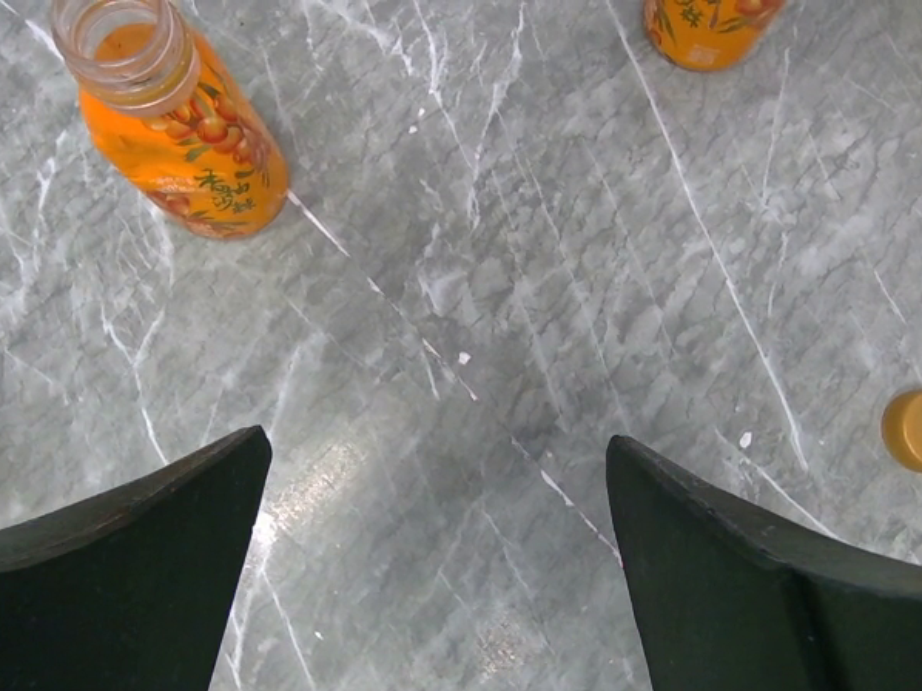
- For the orange cap at (918, 420) to end up at the bottle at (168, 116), does it shift right or left?
= left
- Relative to the bottle, is the orange cap at (918, 420) up or down in the image?
= down
- In the direction the gripper is pointing, would moving 4.4 centimetres take the fingertips beyond the orange cap at (918, 420)?
= No
- Would the fingertips move past the bottle with the gripper advancing 5.6 centimetres?
= No
